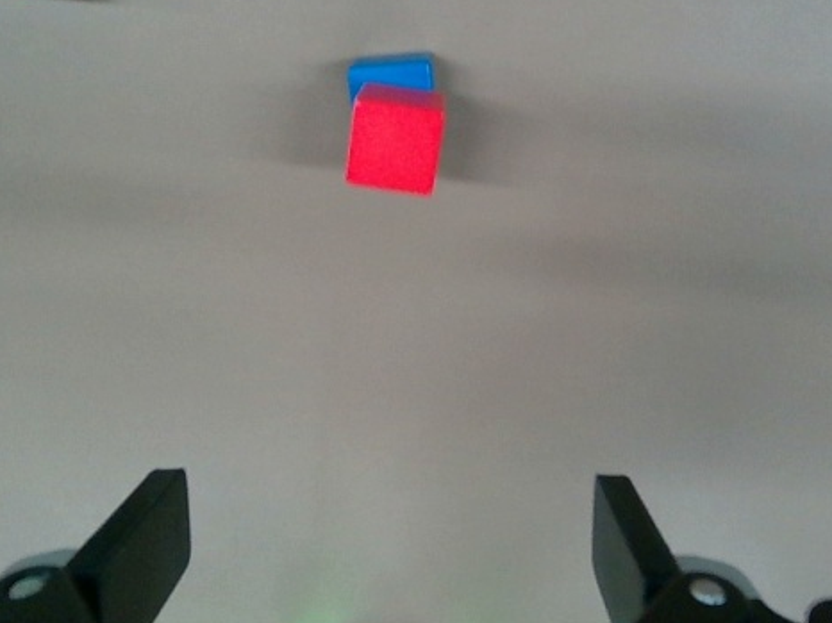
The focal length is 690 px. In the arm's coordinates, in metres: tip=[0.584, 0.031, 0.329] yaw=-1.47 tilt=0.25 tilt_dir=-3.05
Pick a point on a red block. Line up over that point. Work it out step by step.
Red block: pixel (397, 122)
Spot straight below the gripper: (420, 194)
Error right in the picture ~ -0.012 m
Error up in the picture ~ 0.041 m
Picture right, in the arm's axes = (cos(yaw), sin(yaw)) = (cos(-1.47), sin(-1.47)) = (0.101, -0.995)
Picture up, in the arm's axes = (-sin(yaw), cos(yaw)) = (0.995, 0.101)
Move = error right * picture right + error up * picture up = -0.012 * (0.101, -0.995) + 0.041 * (0.995, 0.101) = (0.040, 0.016) m
Target = tip + move = (0.584, 0.031) + (0.040, 0.016) = (0.624, 0.047) m
Length of the move = sqrt(0.040**2 + 0.016**2) = 0.043 m
Lined up before the move (within 0.02 m)? 0.043 >= 0.02, so no
